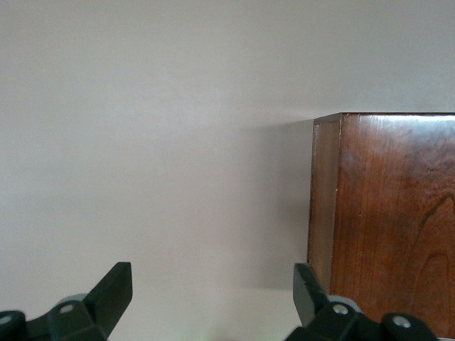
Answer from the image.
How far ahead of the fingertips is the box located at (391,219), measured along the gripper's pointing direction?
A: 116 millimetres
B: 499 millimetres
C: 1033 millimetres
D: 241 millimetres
D

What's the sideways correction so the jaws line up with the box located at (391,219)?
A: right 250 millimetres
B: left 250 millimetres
A

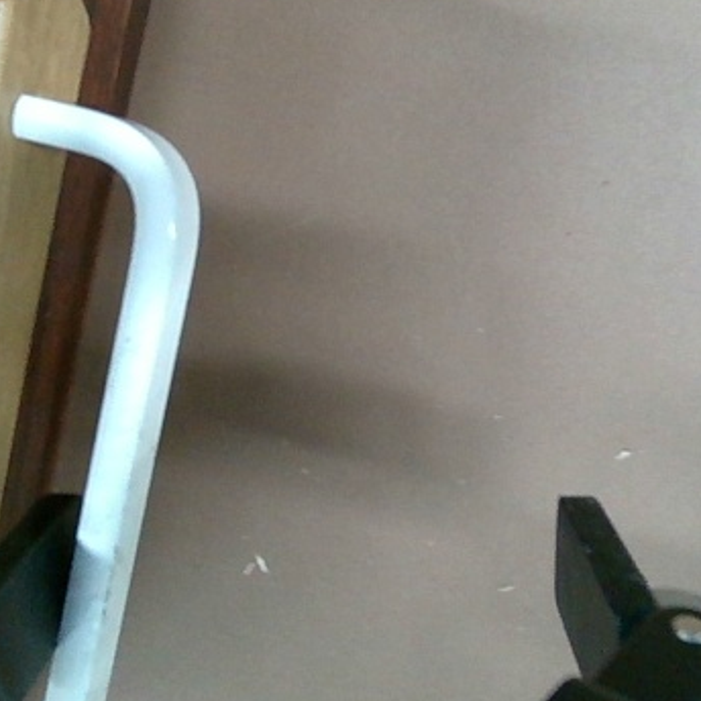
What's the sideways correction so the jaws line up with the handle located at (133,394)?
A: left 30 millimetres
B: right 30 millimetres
A

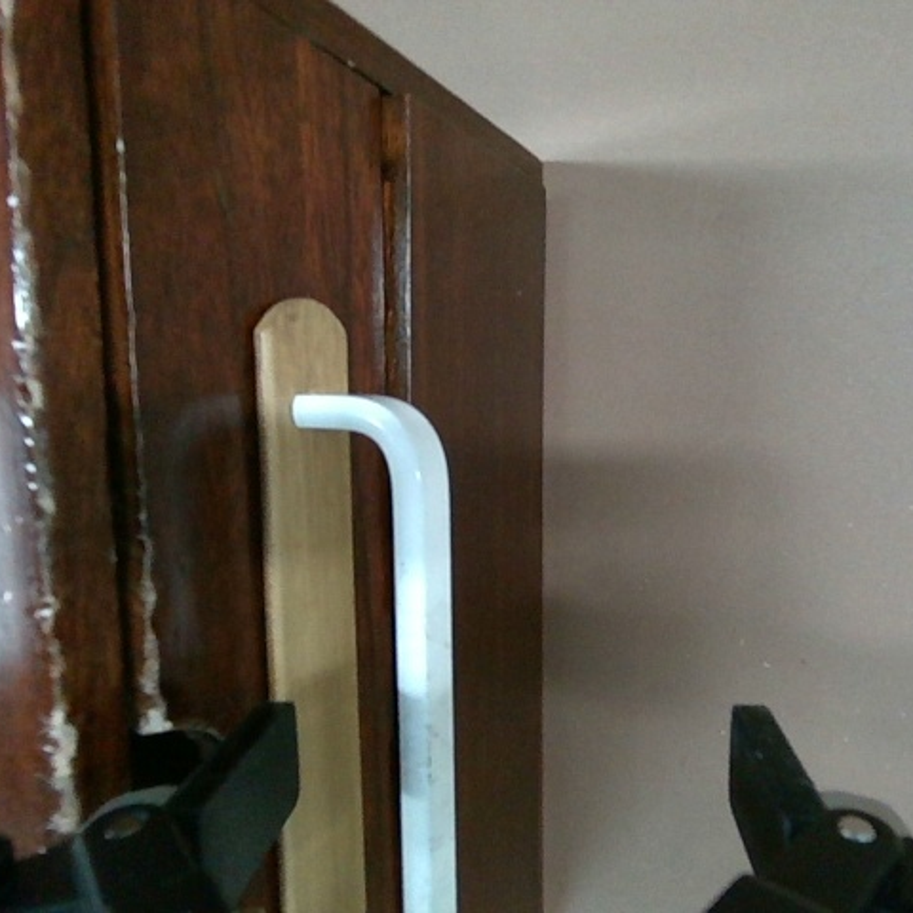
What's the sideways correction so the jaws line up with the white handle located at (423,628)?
Left 18 millimetres.

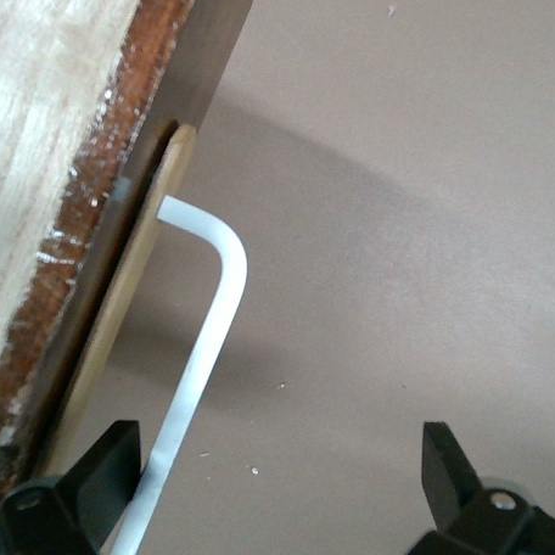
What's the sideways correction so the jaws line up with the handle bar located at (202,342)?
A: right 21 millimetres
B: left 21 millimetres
B

